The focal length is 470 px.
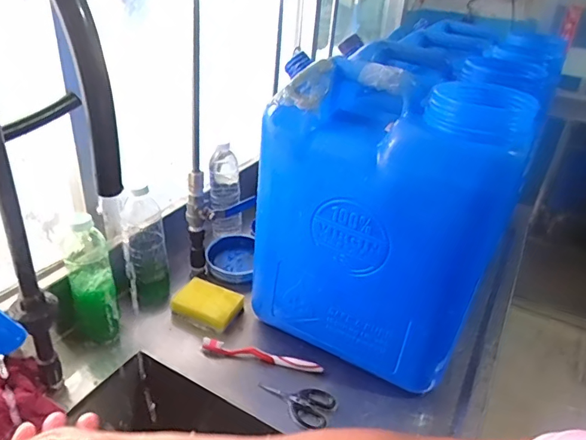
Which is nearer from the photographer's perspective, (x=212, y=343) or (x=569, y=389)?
(x=212, y=343)

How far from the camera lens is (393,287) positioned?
585 millimetres

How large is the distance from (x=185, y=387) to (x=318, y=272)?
255 millimetres

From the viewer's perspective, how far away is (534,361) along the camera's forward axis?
1.815m

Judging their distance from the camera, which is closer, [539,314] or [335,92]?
[335,92]

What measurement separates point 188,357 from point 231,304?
10.8 cm

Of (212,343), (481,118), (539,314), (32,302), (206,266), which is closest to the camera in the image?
(481,118)

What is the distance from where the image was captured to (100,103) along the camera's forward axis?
1.054ft

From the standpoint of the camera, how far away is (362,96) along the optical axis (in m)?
0.633

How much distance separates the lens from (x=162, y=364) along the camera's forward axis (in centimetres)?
68.9

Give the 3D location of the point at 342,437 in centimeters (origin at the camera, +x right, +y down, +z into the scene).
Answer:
(3.9, 17.1, 36.5)

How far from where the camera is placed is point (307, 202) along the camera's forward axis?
59.1 cm

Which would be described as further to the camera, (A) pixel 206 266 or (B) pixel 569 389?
(B) pixel 569 389

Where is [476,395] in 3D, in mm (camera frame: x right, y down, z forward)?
(262, 250, 663)

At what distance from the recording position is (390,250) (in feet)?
1.843

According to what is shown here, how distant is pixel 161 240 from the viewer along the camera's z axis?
77.6 cm

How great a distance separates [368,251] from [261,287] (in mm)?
228

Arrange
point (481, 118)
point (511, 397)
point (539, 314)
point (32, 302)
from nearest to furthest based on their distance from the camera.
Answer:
point (481, 118) < point (32, 302) < point (511, 397) < point (539, 314)

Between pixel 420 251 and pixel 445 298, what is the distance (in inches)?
2.85

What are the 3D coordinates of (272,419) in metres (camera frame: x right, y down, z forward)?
(-0.027, 0.266, 0.620)

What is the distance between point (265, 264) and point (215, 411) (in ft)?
0.707

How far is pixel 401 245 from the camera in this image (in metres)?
0.556

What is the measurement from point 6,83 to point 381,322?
1.844 feet
